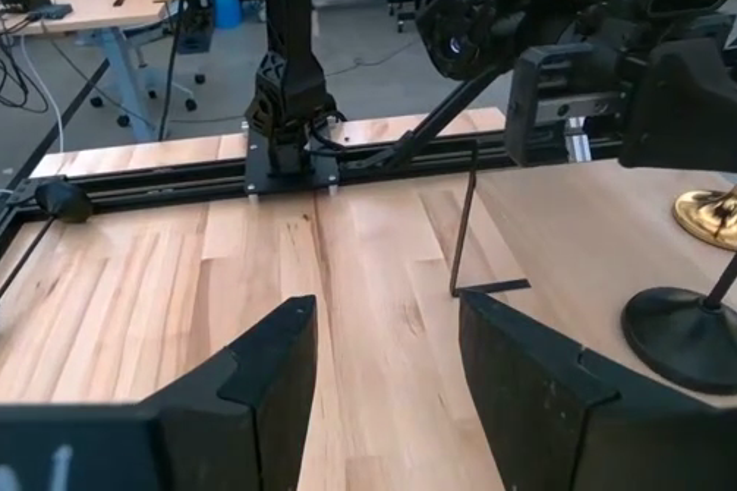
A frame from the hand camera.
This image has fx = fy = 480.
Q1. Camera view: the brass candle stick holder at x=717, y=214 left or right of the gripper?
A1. right

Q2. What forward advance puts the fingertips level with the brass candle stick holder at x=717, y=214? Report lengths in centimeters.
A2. 22.1 centimeters

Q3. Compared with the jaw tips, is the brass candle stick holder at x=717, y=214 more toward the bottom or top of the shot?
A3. top

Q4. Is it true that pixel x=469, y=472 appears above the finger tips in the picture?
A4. no

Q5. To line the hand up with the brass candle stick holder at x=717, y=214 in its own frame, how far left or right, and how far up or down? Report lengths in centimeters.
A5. 25.0 centimeters right; 4.7 centimeters down

